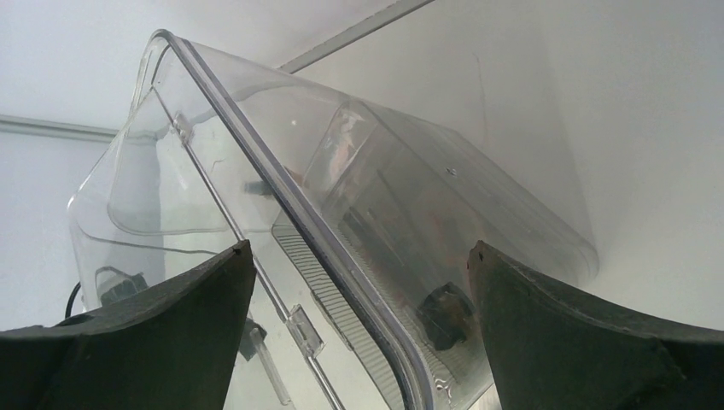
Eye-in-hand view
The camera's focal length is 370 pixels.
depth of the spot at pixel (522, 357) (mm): 99
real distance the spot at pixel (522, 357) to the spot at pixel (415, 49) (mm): 449
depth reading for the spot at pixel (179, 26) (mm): 517
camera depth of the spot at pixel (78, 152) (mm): 888
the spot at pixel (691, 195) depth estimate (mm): 306
